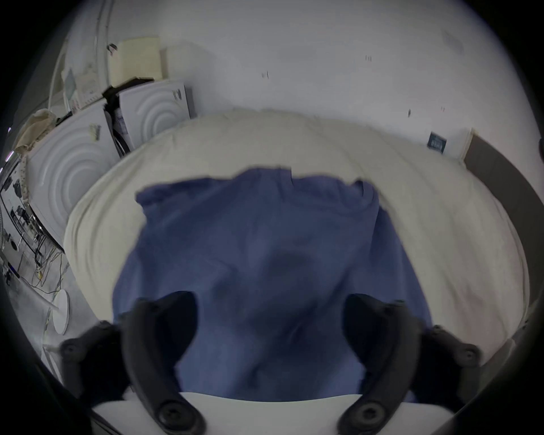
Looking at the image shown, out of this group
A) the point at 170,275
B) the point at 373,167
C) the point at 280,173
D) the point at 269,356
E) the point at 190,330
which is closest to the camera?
the point at 190,330

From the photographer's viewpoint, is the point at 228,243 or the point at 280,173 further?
the point at 280,173

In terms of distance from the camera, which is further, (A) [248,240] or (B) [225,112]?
(B) [225,112]

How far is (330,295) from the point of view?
6.00 inches

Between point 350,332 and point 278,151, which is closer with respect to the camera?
point 350,332

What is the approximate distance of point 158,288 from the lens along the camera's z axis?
5.96 inches

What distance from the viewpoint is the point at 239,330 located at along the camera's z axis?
129 millimetres

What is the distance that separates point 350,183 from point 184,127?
819 millimetres

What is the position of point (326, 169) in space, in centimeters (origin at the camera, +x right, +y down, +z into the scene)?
(11.5, -10.3, 32.2)

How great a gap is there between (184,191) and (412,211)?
42.4 centimetres

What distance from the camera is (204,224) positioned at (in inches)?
8.50

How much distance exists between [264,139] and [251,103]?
787 mm

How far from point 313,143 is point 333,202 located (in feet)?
0.848

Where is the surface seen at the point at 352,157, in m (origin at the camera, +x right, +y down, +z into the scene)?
(0.212, -0.161, 0.372)

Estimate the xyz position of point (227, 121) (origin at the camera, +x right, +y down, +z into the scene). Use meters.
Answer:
(-0.206, -0.445, 0.642)

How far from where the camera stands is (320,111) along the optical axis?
875 mm

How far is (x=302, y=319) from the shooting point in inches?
5.38

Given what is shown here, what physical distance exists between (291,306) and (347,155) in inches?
15.42

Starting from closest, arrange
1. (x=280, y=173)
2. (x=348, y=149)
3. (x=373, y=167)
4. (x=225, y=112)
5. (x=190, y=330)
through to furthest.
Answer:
(x=190, y=330) < (x=280, y=173) < (x=373, y=167) < (x=348, y=149) < (x=225, y=112)

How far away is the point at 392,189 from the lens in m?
0.282

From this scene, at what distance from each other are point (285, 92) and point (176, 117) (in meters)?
0.776

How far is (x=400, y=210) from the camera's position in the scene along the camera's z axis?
0.238 m

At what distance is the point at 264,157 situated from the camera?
35.9 cm
